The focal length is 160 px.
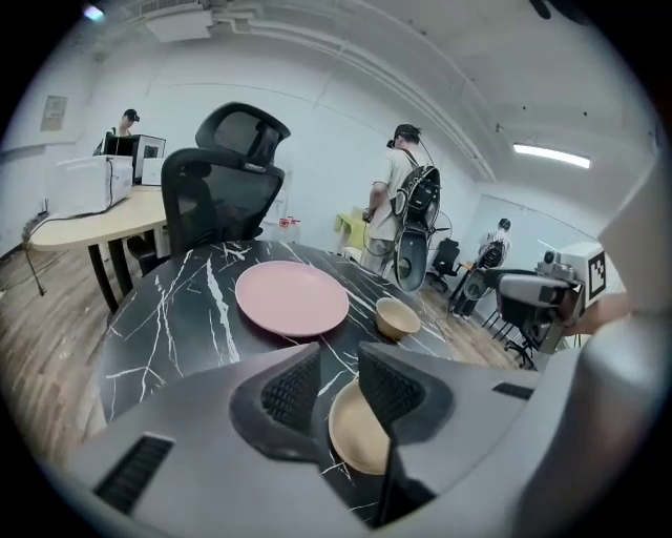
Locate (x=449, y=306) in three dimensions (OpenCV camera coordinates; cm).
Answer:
(200.8, 66.0, 241.5)

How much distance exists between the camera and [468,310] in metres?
2.044

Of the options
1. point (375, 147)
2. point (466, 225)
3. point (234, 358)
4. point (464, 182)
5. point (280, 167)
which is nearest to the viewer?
point (234, 358)

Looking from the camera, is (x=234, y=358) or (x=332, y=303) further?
(x=332, y=303)

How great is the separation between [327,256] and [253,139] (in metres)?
0.508

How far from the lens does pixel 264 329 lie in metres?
0.263

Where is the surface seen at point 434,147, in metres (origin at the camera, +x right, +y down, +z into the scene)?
(1.807, -2.242, 2.224)

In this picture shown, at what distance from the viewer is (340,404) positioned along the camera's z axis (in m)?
0.157

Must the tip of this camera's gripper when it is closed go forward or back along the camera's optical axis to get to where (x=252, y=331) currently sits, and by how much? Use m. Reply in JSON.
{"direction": "forward", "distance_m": 0.139}

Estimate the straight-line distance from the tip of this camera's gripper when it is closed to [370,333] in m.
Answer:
0.256

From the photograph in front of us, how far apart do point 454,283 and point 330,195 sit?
10.507 feet

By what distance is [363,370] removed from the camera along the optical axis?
0.301 feet

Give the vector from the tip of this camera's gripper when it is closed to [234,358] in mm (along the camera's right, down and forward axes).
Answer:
(-159, 81, 84)

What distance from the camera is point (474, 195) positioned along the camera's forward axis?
2933mm

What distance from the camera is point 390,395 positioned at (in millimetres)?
66

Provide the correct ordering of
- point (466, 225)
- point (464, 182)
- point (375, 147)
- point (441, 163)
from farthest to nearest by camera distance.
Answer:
point (466, 225) → point (464, 182) → point (441, 163) → point (375, 147)

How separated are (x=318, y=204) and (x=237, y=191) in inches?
73.10

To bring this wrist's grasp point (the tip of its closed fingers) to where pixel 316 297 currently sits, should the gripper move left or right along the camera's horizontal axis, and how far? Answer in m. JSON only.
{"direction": "left", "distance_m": 0.056}

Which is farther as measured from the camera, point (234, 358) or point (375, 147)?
point (375, 147)

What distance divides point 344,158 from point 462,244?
3.312m

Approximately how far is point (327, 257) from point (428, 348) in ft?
1.575

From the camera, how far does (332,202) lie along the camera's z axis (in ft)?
7.396

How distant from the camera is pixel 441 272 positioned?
3.177m

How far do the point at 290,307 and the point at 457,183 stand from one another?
4136mm

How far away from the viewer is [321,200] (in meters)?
2.192

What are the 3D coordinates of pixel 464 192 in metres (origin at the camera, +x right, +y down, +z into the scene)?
(2.989, -1.776, 2.886)

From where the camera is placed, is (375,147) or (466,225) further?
(466,225)
